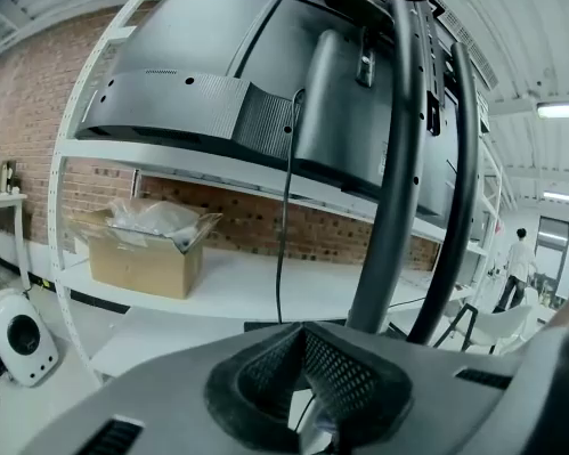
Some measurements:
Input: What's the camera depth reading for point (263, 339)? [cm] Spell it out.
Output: Eight centimetres.
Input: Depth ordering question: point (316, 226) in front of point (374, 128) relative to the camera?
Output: No.
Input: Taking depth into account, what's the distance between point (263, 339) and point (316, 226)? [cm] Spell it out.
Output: One hundred seventeen centimetres.
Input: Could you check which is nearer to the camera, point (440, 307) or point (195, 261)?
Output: Point (440, 307).
